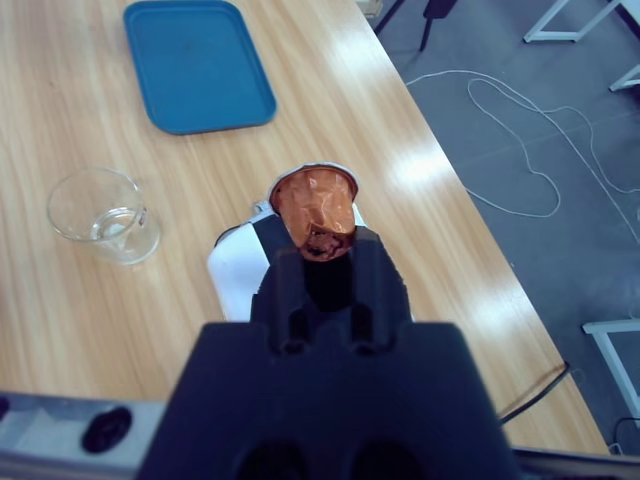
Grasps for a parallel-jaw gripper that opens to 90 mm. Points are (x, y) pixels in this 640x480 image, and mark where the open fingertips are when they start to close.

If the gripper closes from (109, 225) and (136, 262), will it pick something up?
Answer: Yes

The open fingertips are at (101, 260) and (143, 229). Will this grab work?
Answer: No

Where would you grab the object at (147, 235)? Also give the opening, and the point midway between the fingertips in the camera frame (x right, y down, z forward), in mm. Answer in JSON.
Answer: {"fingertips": [[116, 222], [144, 266]], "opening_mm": 59, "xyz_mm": [-213, -11, 320]}

